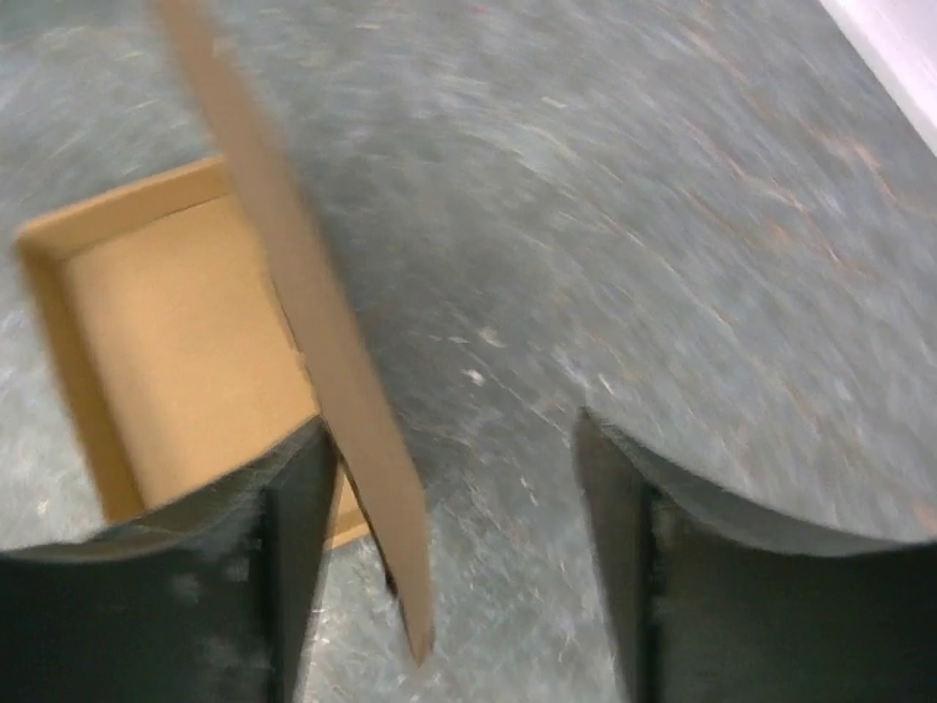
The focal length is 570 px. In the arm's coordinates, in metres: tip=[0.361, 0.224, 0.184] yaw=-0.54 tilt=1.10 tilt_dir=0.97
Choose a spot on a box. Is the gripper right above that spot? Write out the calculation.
Box: pixel (196, 311)
Going straight down, the gripper lands at: (420, 450)
Offset right in the image ≈ -0.123 m
Offset up in the image ≈ 0.075 m
Image right, in the arm's axes = (cos(yaw), sin(yaw)) = (cos(-0.54), sin(-0.54)) = (0.858, -0.514)
Image up, in the arm's axes = (-sin(yaw), cos(yaw)) = (0.514, 0.858)
Move = offset right · image right + offset up · image up = -0.123 · (0.858, -0.514) + 0.075 · (0.514, 0.858) = (-0.067, 0.128) m
Target = tip + move = (0.361, 0.224) + (-0.067, 0.128) = (0.294, 0.352) m
Distance to move = √((-0.067)² + 0.128²) = 0.144 m
Lined up (within 0.02 m)? 0.144 ≥ 0.02, so no
